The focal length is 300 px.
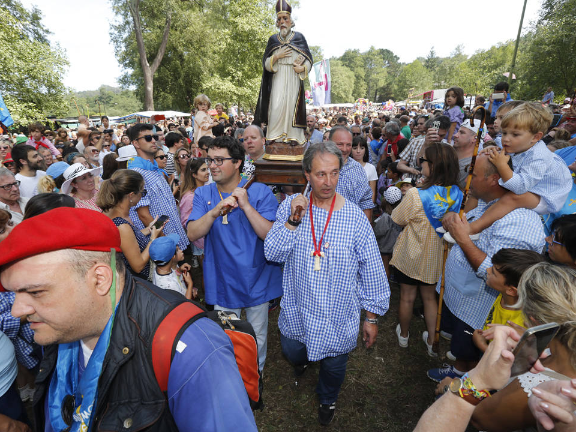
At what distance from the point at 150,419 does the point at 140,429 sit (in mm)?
41

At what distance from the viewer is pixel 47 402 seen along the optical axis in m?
1.40

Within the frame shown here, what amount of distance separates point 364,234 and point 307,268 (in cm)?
52

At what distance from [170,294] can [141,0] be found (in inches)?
939

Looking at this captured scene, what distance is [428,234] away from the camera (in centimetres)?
327

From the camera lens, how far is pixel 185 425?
1103 millimetres

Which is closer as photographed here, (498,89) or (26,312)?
(26,312)

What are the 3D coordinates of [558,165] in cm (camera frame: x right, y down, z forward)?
(219, -41, 246)

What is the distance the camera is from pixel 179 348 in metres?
1.11

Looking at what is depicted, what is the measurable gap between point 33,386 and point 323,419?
285 centimetres

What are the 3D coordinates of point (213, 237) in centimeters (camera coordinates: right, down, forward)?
(-71, 21, 282)

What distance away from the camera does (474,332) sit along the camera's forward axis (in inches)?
78.6

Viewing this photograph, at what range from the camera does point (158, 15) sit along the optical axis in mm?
20155

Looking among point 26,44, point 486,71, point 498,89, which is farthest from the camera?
point 486,71

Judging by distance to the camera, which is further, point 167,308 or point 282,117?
point 282,117

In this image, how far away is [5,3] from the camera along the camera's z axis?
1808 cm

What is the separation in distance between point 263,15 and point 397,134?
53.2ft

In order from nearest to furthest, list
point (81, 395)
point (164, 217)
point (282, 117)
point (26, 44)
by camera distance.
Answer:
point (81, 395) < point (164, 217) < point (282, 117) < point (26, 44)

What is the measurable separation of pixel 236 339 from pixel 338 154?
5.27 feet

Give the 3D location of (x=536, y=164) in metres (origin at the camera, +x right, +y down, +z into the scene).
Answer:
(2.00, -0.42, 2.45)

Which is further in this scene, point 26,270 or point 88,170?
point 88,170

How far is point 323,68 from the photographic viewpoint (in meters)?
15.3

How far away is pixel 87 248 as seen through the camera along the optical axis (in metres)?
1.14
